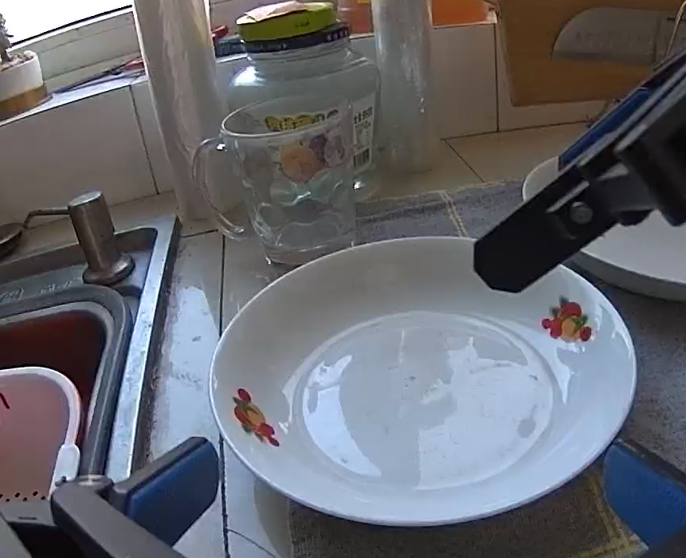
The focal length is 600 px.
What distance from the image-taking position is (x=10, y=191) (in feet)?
1.653

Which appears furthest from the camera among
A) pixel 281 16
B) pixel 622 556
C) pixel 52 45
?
pixel 52 45

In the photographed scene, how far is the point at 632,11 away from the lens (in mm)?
423

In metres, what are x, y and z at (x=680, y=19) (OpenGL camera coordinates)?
(0.283, 0.229, -0.417)

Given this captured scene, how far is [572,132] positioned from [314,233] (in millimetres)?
313

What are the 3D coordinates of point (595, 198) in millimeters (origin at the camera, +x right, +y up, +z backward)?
(56, 18, -124)

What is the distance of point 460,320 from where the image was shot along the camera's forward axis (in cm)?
29.5

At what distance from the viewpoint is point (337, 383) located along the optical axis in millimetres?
269

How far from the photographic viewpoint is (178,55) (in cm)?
40.6

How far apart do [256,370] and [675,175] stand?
8.12 inches

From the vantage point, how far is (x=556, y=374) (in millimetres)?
252

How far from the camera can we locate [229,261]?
401 millimetres

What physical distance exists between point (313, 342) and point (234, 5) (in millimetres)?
431

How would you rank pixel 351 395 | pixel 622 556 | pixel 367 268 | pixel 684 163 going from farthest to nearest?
1. pixel 367 268
2. pixel 351 395
3. pixel 622 556
4. pixel 684 163

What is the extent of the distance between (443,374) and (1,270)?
15.37 inches

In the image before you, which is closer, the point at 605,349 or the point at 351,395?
the point at 605,349

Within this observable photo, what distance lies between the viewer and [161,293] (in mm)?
370

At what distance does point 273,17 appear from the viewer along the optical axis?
37.9cm

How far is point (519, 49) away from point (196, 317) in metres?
0.315

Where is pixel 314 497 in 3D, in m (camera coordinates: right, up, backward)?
(-0.011, -0.073, -0.190)

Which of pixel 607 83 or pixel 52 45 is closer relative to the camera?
pixel 607 83

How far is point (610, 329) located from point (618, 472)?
13.1 centimetres
